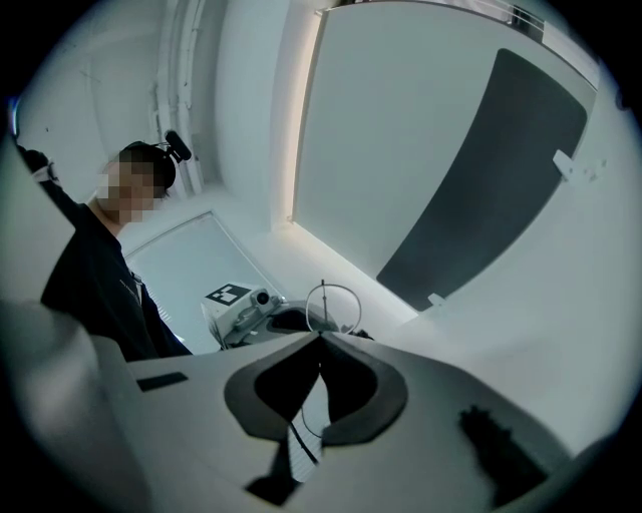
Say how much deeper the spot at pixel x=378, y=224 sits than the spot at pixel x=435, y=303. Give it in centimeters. 17.8 centimetres
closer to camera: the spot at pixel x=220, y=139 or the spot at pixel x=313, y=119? The spot at pixel x=313, y=119
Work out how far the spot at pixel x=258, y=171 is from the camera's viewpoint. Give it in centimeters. 80.4 centimetres
